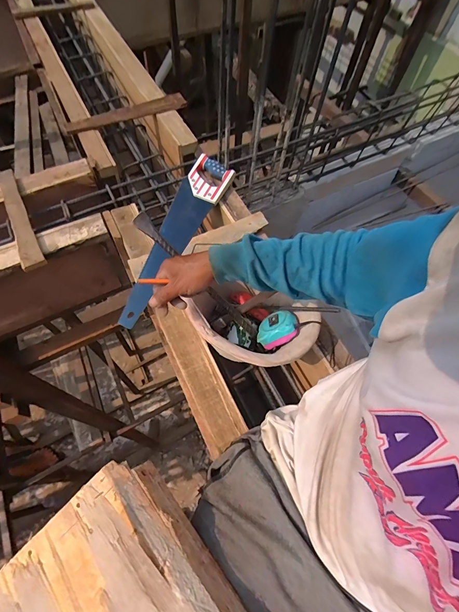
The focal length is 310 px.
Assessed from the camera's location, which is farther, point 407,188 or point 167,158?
point 407,188

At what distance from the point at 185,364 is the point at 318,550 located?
1.241ft

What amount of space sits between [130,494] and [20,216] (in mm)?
724

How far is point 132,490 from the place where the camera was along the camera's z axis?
0.423 m

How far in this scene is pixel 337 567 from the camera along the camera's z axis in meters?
0.391

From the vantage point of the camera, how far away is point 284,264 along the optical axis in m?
0.434

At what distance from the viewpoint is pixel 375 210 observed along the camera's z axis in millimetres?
1653

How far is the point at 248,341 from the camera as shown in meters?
0.640

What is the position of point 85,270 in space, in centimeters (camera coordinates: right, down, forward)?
(-45.1, -11.3, 94.3)

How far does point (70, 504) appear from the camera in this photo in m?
0.429

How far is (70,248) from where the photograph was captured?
2.544ft

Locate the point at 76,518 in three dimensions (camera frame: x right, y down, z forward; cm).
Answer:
(-21.3, 29.3, 42.4)

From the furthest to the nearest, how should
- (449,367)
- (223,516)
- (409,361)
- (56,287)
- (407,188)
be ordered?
(407,188) → (56,287) → (223,516) → (409,361) → (449,367)

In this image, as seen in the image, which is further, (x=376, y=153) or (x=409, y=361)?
(x=376, y=153)

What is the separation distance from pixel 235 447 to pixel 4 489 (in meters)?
1.904

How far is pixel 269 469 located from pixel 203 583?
0.160 metres

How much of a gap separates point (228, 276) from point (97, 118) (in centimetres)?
89.8

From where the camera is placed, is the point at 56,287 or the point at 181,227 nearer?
the point at 181,227

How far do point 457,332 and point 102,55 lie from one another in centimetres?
183.9

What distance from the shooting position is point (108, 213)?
2.696 ft

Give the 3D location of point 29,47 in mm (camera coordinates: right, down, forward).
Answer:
(-825, -1068, 1216)

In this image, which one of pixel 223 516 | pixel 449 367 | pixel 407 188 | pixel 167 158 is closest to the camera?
pixel 449 367

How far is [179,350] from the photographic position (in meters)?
0.670
